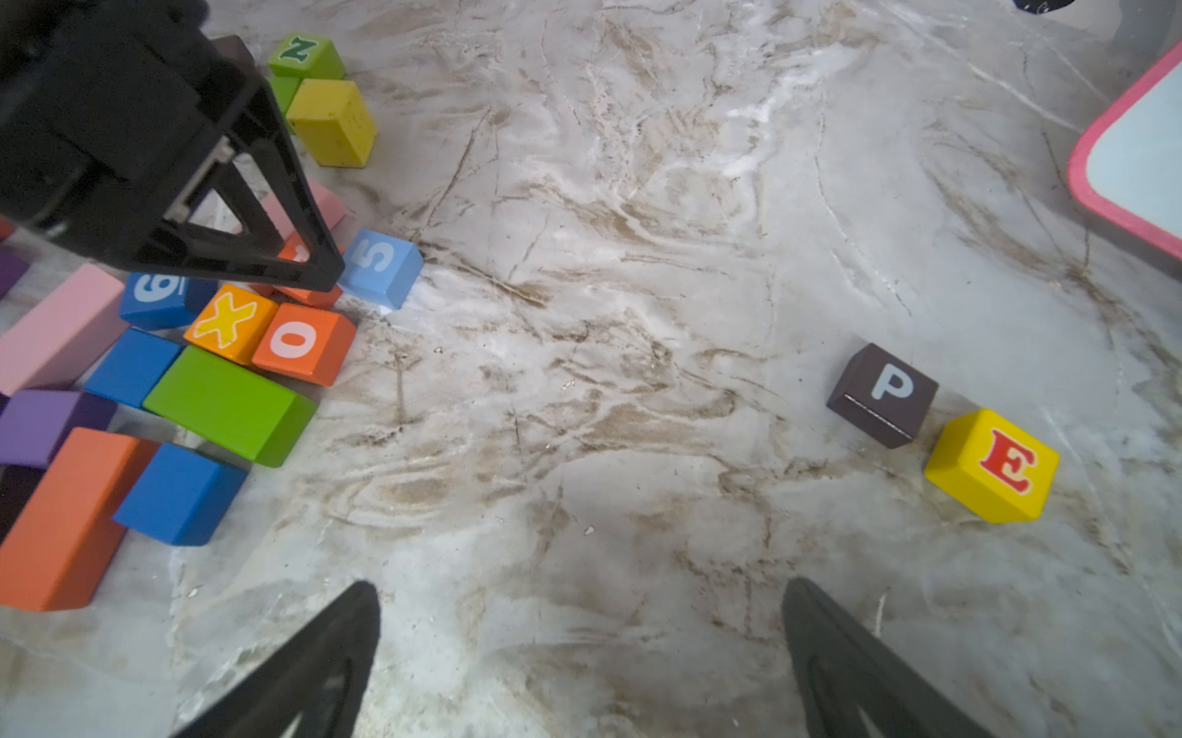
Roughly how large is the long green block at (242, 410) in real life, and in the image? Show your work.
Physical size ≈ 6.2 cm
Opposite edges: (165, 373), (298, 438)
Size in pixels = √((298 - 165)² + (438 - 373)²) = 148 px
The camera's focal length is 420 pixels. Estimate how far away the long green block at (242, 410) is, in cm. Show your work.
Depth = focal length · physical size / size in pixels = 420 · 6.2 / 148 = 17.6 cm
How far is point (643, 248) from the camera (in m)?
0.217
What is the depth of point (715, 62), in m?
0.272
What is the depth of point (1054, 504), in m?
0.167
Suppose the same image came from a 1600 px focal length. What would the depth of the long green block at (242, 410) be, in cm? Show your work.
Depth = focal length · physical size / size in pixels = 1600 · 6.2 / 148 = 67.0 cm
